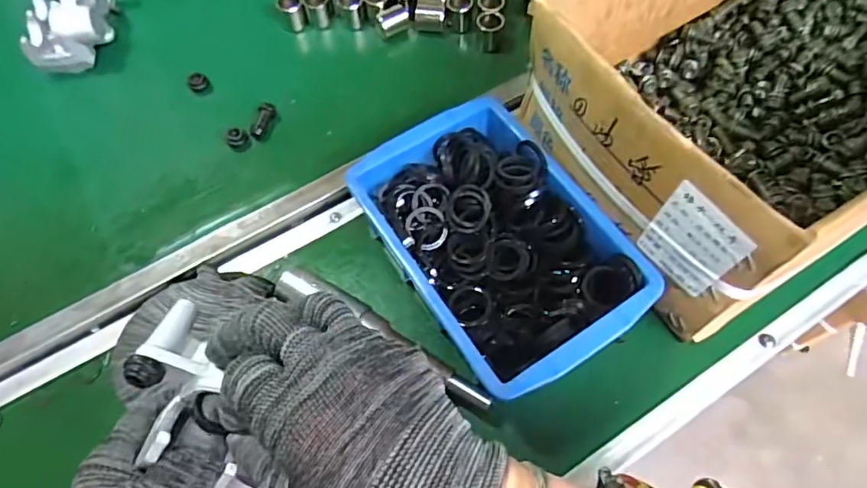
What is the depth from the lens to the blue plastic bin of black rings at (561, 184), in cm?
40.2
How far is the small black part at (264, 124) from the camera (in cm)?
48.2
